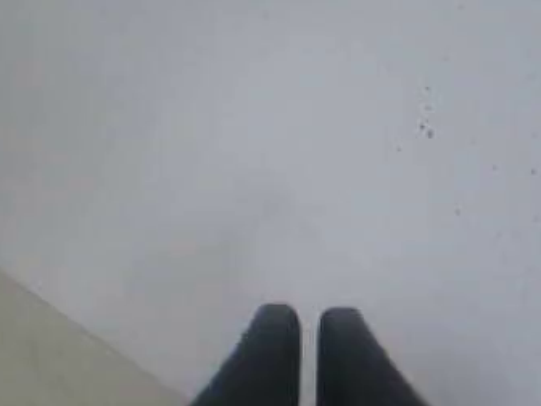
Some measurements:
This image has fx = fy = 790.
In camera coordinates, the spot at pixel x=507, y=49 has a depth of 59 cm.
By my estimate, the spot at pixel x=345, y=2 is 61 cm from the camera.
Along the camera's viewing axis, the spot at pixel x=340, y=28 is 61 cm out.
The spot at pixel x=417, y=18 is at a depth of 60 cm.
Along the camera's viewing axis, the spot at pixel x=535, y=290 is 64 cm out.
The depth at the spot at pixel x=361, y=97 is 62 cm.
